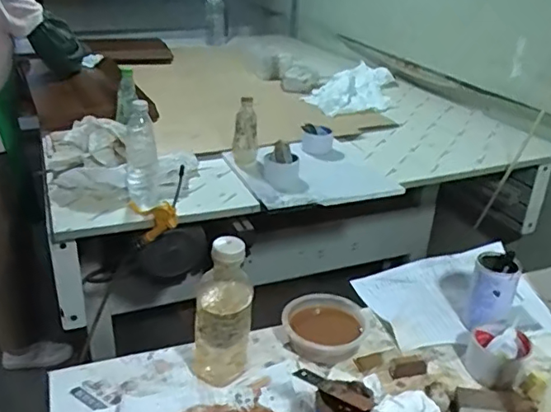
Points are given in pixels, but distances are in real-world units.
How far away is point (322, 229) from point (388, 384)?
3.475ft

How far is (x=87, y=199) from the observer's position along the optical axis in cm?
116.3

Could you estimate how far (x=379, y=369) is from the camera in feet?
2.577

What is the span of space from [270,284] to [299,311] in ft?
3.478

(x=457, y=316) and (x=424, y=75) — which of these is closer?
(x=457, y=316)

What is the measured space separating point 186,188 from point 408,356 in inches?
24.95

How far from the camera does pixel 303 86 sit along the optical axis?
203.1 centimetres

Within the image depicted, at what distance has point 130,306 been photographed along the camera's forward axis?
64.48 inches

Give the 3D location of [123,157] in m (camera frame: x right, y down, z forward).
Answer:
(-0.334, -0.106, 1.222)

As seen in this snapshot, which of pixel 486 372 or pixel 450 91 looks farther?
pixel 450 91

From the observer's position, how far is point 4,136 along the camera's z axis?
1620mm

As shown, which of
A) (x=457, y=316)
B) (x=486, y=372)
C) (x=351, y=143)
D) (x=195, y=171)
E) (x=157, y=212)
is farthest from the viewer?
(x=351, y=143)

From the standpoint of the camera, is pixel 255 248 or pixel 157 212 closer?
pixel 157 212

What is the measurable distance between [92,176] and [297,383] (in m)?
0.686

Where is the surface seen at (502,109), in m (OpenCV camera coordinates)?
(0.754, -0.321, 1.845)

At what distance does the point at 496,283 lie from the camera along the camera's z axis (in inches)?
32.60

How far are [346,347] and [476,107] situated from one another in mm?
1363

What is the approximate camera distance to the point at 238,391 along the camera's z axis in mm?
733

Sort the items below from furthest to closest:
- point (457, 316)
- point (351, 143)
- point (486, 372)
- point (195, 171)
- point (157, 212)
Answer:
1. point (351, 143)
2. point (195, 171)
3. point (157, 212)
4. point (457, 316)
5. point (486, 372)

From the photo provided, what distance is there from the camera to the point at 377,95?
198.5cm

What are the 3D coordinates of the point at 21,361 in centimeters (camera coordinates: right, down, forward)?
(-87.8, 53.7, 192.0)

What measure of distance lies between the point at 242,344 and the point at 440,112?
1.366 metres

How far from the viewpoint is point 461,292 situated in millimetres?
953
